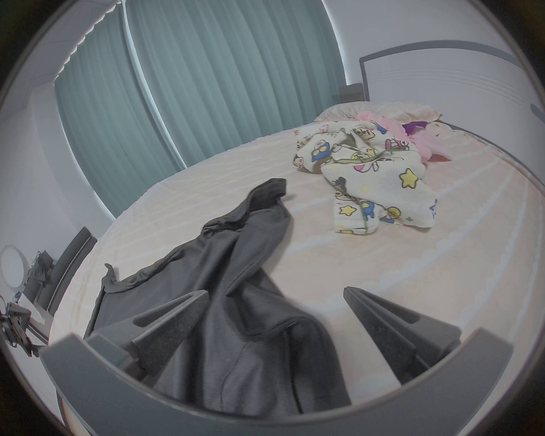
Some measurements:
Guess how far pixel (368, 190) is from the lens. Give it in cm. 17.1 cm.
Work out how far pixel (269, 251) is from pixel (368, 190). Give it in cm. 14.9 cm.
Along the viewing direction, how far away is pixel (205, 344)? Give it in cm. 11.0 cm.
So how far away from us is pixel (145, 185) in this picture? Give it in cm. 139.4 cm.
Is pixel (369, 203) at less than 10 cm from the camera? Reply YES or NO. NO.
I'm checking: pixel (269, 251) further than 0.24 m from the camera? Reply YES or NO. NO.
